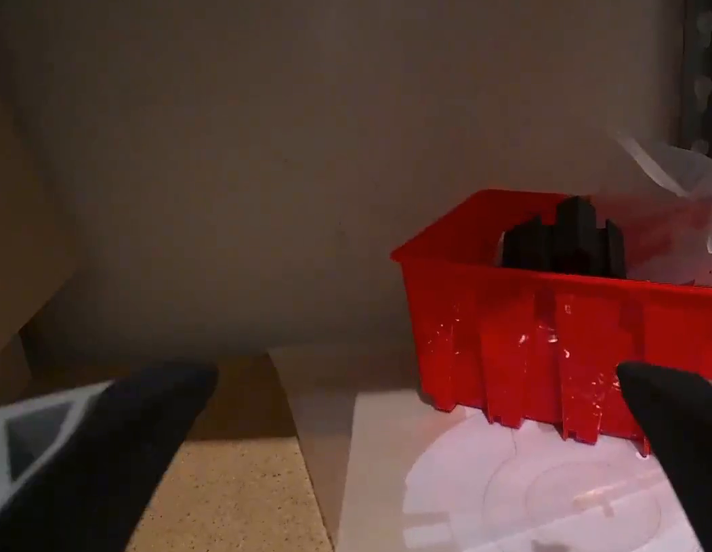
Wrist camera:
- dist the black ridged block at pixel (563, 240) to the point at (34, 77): 32.6cm.
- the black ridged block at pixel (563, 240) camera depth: 23.6cm.
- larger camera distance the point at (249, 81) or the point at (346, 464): The point at (249, 81).
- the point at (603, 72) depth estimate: 36.7cm.
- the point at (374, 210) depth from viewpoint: 41.1cm.
